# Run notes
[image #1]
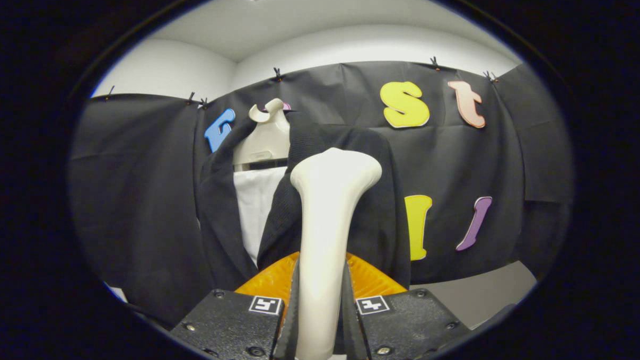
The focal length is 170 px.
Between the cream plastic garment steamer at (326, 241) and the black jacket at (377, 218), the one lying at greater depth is the black jacket.
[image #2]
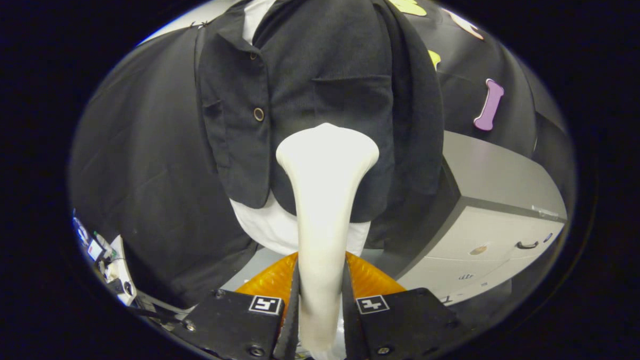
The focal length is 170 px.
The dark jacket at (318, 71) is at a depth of 16.6 cm.
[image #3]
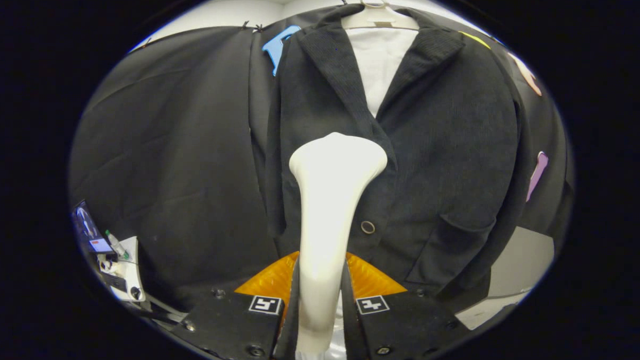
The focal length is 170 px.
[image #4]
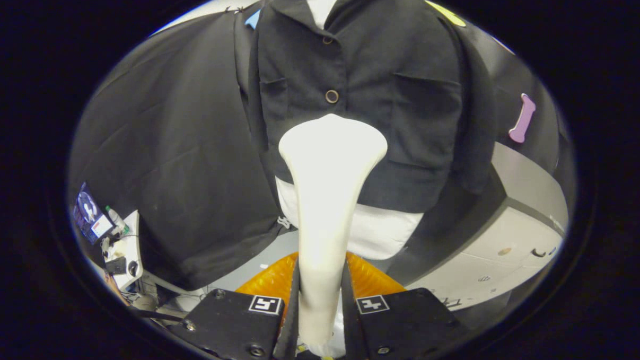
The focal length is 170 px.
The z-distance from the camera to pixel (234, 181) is 76.8 cm.
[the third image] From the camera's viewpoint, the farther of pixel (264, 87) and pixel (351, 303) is pixel (264, 87).
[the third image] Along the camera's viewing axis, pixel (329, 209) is 12.3 cm out.
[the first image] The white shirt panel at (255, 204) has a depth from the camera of 24.2 cm.
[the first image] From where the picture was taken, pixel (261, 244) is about 20.3 cm away.
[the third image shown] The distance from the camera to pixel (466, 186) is 14.2 cm.
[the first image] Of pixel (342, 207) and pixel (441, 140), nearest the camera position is pixel (342, 207).
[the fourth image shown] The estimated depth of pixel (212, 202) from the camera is 68.1 cm.
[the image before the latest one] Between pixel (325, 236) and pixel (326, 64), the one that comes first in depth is pixel (325, 236).
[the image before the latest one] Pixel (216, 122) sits 56.0 cm from the camera.
